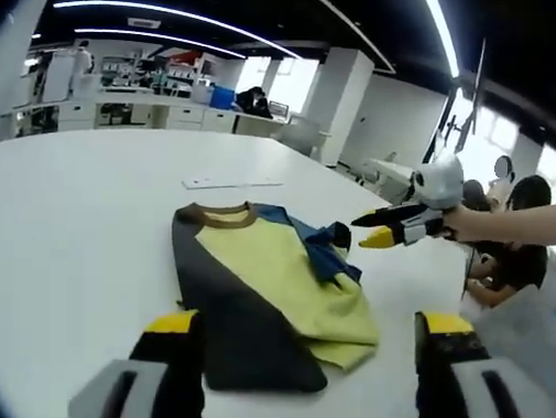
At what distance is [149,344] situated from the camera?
2.80 inches

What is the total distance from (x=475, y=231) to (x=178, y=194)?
543 mm

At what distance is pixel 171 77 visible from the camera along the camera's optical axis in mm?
4932

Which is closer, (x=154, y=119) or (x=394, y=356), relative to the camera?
(x=394, y=356)

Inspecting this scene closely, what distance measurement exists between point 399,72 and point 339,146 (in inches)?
93.04

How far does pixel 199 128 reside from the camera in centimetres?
229.7

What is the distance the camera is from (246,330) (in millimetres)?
199

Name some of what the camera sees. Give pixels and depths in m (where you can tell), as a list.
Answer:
- T-shirt (274, 278): 0.305 m
- thin white strip (232, 183): 0.575 m
- white table (54, 235)
- crumpled blue sleeve (329, 247): 0.355 m

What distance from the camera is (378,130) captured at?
15.126 ft

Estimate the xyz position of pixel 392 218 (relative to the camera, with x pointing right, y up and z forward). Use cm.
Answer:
(18.5, -1.5, 34.4)

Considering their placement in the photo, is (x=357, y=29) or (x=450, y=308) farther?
(x=357, y=29)

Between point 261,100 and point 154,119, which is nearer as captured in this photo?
point 154,119

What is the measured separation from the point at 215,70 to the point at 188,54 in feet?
5.78

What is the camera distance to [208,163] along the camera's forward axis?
2.153 feet

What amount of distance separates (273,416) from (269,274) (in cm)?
19.2

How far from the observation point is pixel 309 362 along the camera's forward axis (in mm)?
188

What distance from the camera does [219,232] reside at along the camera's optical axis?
37.2 cm

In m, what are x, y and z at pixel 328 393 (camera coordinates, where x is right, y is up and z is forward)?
(0.044, -0.181, 0.171)
